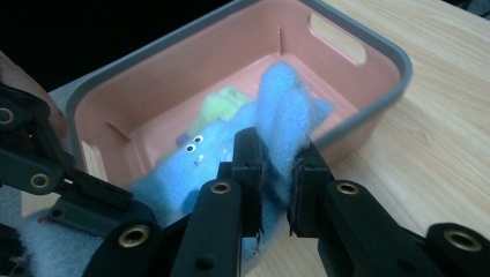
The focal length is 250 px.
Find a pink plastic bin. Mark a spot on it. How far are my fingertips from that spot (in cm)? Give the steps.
Where the fingertips would meet: at (264, 152), depth ≈ 11.2 cm
Pink plastic bin: at (133, 107), depth ≈ 29.3 cm
Forward = object depth - fingertip depth = 29.3 - 11.2 = 18.1 cm
Right of the fingertips ≈ -13.9 cm
Down from the fingertips ≈ -4.2 cm
Distance = √(forward² + right² + down²) = √(18.1² + (-13.9)² + (-4.2)²) = 23.2 cm
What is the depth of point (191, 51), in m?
0.282
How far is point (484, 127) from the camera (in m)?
0.242
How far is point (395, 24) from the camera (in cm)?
33.4
